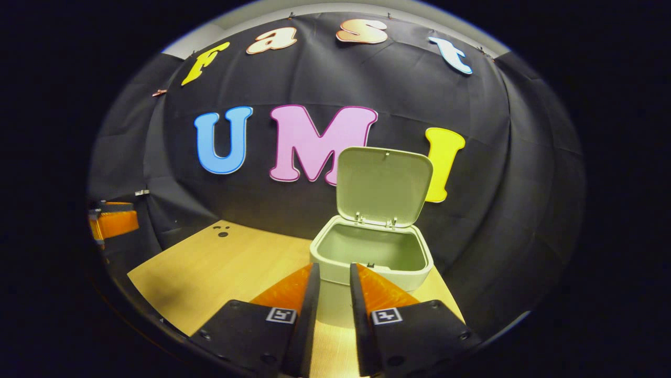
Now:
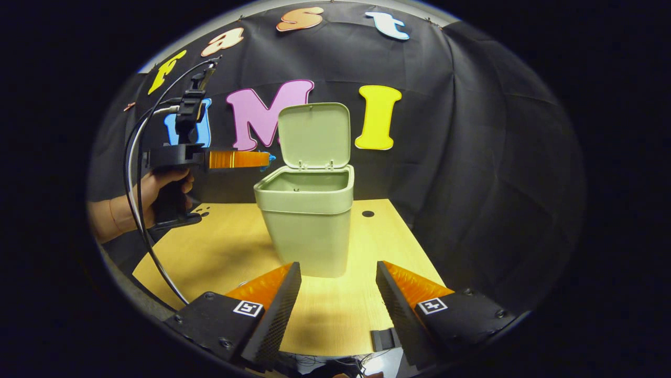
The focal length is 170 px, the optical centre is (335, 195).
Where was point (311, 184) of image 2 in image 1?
[363, 238]
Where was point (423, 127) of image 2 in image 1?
[476, 180]
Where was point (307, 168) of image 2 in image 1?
[365, 223]
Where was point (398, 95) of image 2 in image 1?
[462, 143]
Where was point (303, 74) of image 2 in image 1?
[366, 101]
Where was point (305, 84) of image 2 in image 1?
[368, 114]
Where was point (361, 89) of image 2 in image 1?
[428, 131]
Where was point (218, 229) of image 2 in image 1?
[238, 256]
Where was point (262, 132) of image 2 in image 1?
[309, 162]
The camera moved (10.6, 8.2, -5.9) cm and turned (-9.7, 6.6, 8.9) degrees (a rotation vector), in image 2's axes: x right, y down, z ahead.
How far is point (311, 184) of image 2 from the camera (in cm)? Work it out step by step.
In image 1: (363, 238)
Lens distortion: too large to triangulate
Depth by eye ≈ 49.5 cm
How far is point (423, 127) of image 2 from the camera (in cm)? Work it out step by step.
In image 1: (476, 180)
Lens distortion: too large to triangulate
Depth by eye ≈ 56.8 cm
